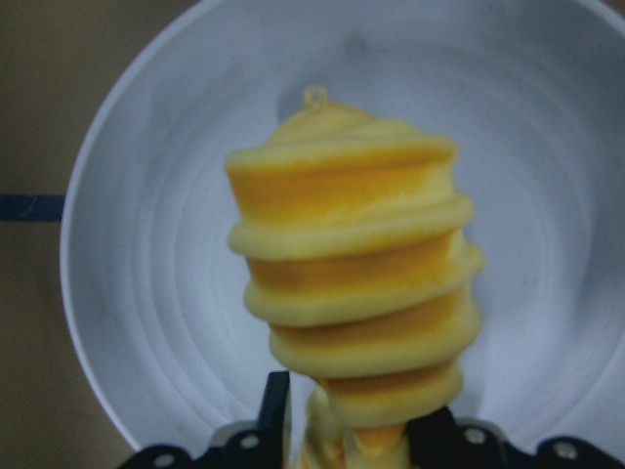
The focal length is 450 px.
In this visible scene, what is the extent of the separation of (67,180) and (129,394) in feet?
0.26

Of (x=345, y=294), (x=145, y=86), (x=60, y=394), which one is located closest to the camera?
(x=345, y=294)

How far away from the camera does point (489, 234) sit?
0.16 meters

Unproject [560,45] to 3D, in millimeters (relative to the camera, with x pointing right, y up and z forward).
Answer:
(68, 52, 125)

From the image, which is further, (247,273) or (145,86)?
(247,273)

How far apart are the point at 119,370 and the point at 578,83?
0.17 m

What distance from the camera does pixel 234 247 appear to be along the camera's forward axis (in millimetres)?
111

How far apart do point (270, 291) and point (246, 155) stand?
0.103 ft

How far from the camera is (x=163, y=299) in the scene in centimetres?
17.0

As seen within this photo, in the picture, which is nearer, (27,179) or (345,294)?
(345,294)

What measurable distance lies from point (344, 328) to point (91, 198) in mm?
90

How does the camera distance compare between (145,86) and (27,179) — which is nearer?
(145,86)

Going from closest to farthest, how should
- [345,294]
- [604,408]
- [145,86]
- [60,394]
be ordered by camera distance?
1. [345,294]
2. [145,86]
3. [604,408]
4. [60,394]

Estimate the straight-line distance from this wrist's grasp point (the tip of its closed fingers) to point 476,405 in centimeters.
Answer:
5.5

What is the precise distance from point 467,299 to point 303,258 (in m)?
0.04

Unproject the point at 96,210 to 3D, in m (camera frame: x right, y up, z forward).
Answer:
(-0.068, 0.008, 0.142)

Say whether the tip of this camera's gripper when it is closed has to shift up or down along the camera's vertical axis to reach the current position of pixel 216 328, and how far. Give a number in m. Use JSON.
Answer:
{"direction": "up", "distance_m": 0.021}

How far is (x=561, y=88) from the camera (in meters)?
0.14

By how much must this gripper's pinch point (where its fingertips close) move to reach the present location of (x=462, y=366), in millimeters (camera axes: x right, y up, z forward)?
(44, 7, 12)

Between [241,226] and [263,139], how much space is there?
0.173 ft

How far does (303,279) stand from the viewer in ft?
0.33

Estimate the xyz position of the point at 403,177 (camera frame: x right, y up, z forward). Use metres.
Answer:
(0.020, 0.013, 0.100)

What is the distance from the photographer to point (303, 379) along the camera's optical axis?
0.561 feet

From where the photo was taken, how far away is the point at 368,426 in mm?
110

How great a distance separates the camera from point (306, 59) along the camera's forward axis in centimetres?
14.4

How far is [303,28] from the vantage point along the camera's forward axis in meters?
0.14

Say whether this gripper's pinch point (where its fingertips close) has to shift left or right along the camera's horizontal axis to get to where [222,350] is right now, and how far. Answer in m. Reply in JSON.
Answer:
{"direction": "left", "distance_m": 0.048}
